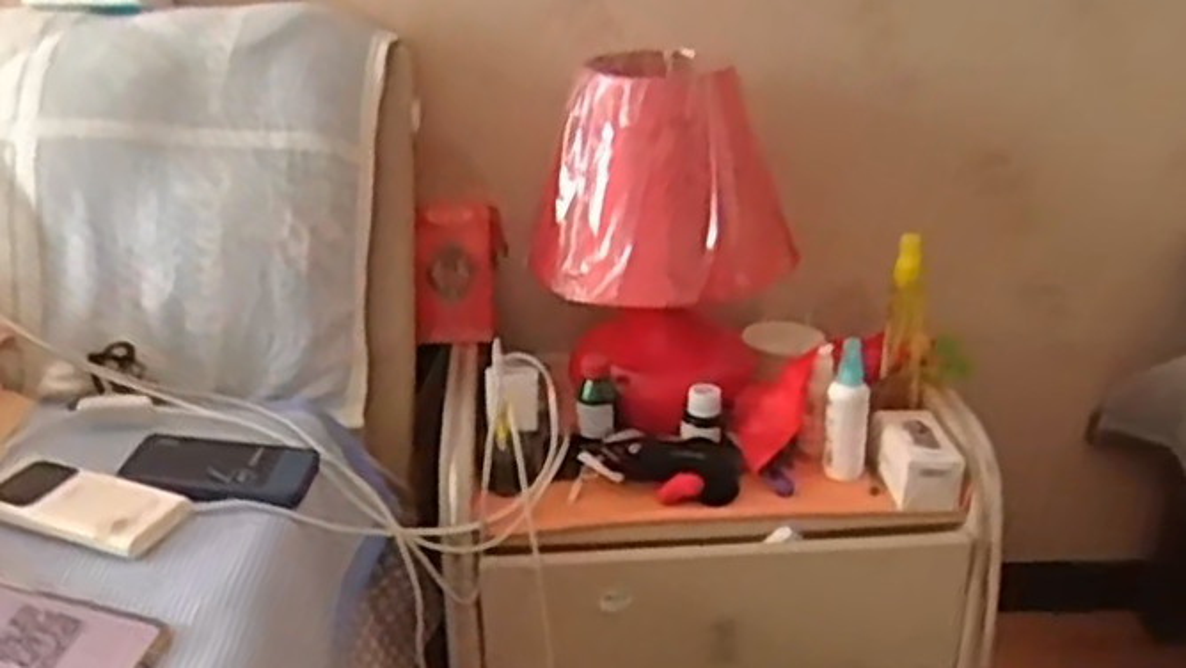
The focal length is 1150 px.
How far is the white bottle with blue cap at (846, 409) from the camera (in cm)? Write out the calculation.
Endpoints: (853, 337), (841, 481)
Actual size ≈ 13.5 cm
Size in the image = √((853 − 841)² + (481 − 337)²) = 144 px
Depth = focal length × actual size / size in the image = 1150 × 13.5 / 144 = 107.8 cm
